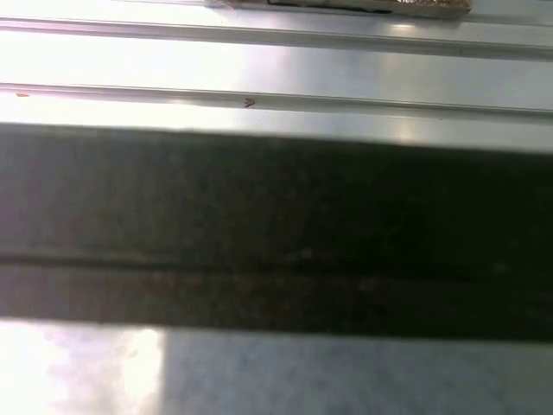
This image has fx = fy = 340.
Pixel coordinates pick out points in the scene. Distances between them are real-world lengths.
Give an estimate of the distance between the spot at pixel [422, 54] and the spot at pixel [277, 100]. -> 93 mm
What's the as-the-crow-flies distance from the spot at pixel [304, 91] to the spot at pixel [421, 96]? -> 70 mm
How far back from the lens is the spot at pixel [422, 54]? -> 207 mm
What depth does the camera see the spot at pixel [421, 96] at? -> 205 mm
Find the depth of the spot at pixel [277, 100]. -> 206 mm
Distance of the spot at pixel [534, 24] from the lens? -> 211 mm
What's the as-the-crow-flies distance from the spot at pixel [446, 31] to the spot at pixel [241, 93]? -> 131 mm
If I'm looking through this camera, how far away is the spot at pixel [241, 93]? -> 203 mm
